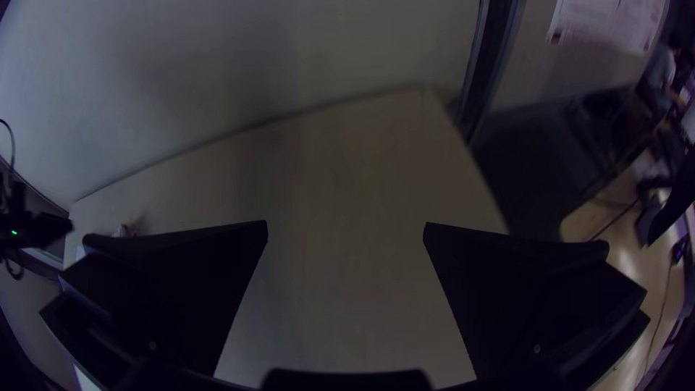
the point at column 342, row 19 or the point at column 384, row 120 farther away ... point at column 384, row 120
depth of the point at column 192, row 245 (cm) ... 6
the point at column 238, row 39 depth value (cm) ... 32
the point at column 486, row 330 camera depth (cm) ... 6
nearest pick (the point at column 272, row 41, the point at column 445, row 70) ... point at column 272, row 41
